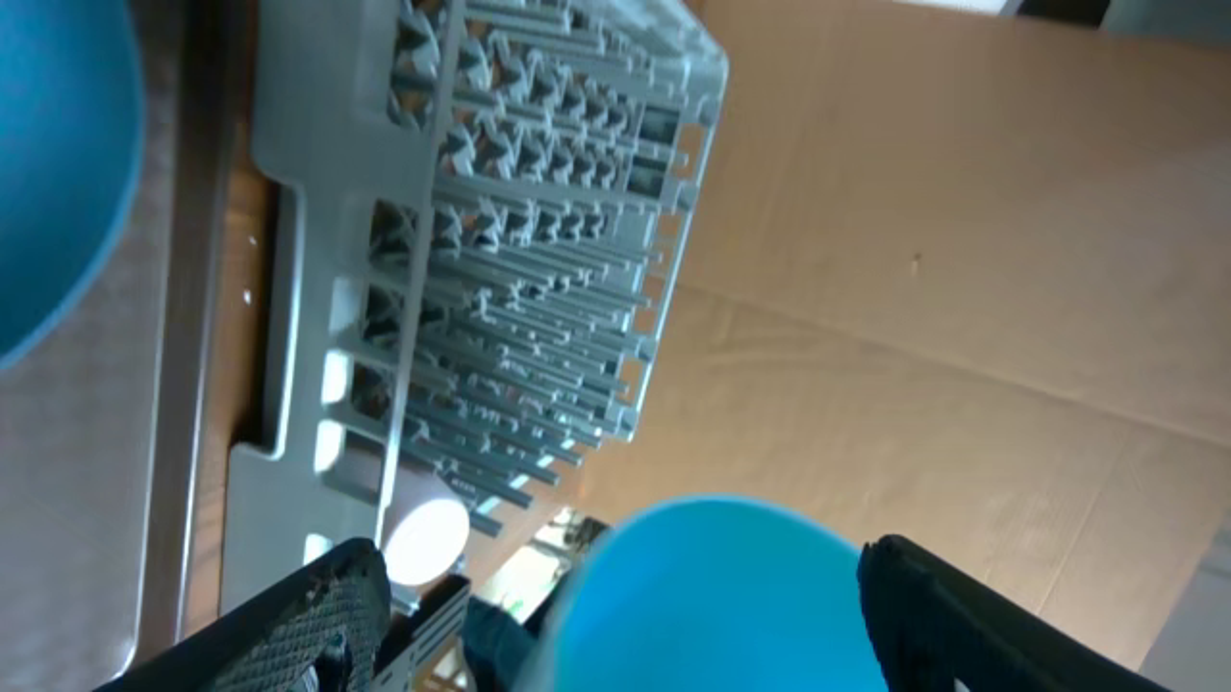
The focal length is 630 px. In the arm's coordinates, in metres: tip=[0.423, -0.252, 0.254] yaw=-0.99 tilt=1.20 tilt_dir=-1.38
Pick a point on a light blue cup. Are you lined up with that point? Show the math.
Light blue cup: pixel (70, 68)
Where the gripper would land if lowered straight down: left of the image
Error right in the image ≈ 0.078 m
Error up in the image ≈ 0.006 m
Image right, in the arm's axes = (cos(yaw), sin(yaw)) = (cos(-0.99), sin(-0.99)) = (0.549, -0.836)
Image up, in the arm's axes = (-sin(yaw), cos(yaw)) = (0.836, 0.549)
Move = error right · image right + error up · image up = 0.078 · (0.549, -0.836) + 0.006 · (0.836, 0.549) = (0.048, -0.062) m
New position = tip + move = (0.423, -0.252) + (0.048, -0.062) = (0.471, -0.314) m
Length of the move = √(0.048² + (-0.062)²) = 0.078 m
Lined up (within 0.02 m)? 0.078 ≥ 0.02, so no
